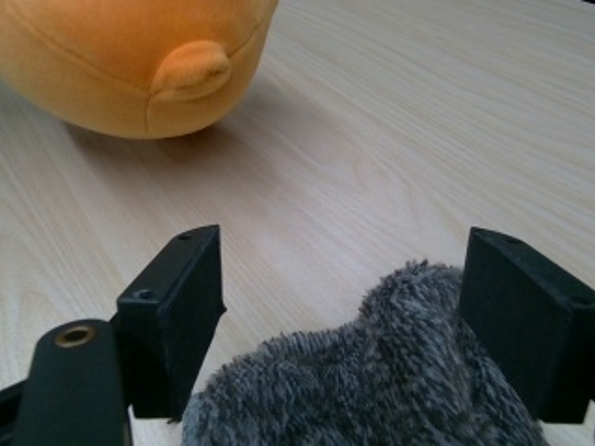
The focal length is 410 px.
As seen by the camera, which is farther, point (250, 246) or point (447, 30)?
point (447, 30)

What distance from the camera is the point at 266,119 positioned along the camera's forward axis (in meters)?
0.268

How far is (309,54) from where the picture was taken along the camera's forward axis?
0.331 meters

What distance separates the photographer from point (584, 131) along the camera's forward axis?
0.840ft

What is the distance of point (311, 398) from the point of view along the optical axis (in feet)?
0.420

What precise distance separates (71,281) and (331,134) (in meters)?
0.166

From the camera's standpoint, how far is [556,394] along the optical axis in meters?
0.068

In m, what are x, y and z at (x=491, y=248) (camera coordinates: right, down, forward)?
(0.041, 0.005, 0.085)

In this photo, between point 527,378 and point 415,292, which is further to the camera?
point 415,292

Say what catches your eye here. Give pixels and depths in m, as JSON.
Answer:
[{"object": "grey cloth", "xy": [374, 381], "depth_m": 0.122}, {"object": "plush toy", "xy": [95, 56], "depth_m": 0.166}]

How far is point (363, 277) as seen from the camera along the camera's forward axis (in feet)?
0.604

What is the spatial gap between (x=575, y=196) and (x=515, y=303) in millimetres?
180

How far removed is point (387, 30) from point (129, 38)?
0.864 feet

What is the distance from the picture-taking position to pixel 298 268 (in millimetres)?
188

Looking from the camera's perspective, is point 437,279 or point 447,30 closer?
point 437,279

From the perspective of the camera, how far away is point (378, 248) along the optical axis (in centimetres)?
19.5

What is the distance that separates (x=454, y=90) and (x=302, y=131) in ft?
0.399

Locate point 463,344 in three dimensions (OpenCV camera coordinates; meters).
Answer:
(0.054, 0.040, 0.131)
